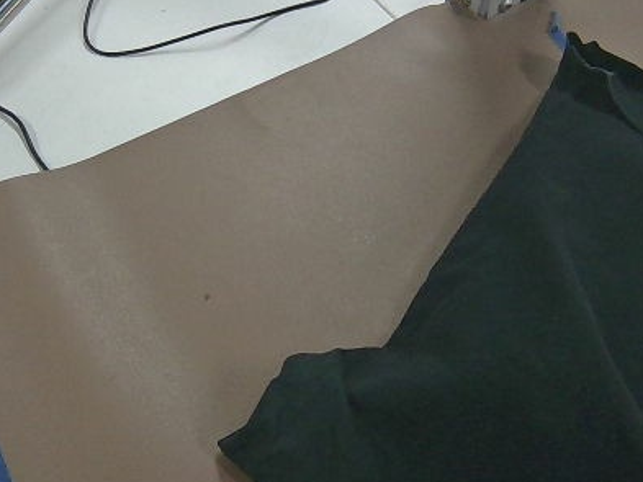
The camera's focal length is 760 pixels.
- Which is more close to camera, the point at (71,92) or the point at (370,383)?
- It's the point at (370,383).
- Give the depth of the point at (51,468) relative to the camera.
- I'd say 0.331 m.
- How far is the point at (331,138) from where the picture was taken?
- Around 0.439 m.
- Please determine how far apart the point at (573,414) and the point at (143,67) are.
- Roughly 0.434 m in a straight line.
